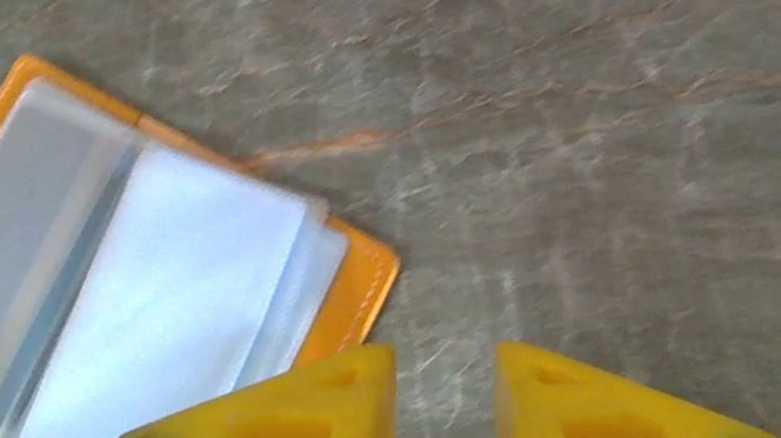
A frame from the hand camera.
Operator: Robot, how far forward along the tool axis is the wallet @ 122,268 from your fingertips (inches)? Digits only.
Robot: 3.1
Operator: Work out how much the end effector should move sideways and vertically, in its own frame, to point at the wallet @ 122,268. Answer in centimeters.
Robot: 9.1 to the left, 4.3 down
